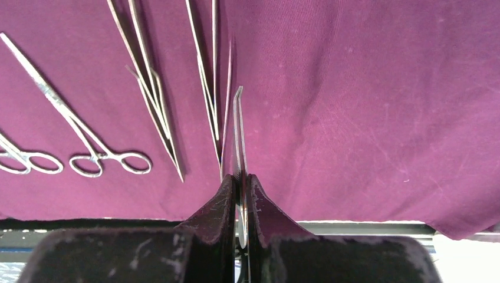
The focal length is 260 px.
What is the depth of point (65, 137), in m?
0.185
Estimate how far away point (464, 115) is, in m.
0.175
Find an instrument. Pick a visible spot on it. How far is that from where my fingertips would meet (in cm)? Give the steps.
Where the fingertips would meet: pixel (243, 178), depth ≈ 14.9 cm
Instrument: pixel (150, 82), depth ≈ 14.7 cm
Ahead = object depth - fingertip depth = 14.7 - 14.9 = -0.2 cm
Right of the fingertips ≈ -5.4 cm
Down from the fingertips ≈ -5.5 cm
Straight-line distance = √(ahead² + right² + down²) = √((-0.2)² + (-5.4)² + (-5.5)²) = 7.7 cm
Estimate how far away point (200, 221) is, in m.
0.080
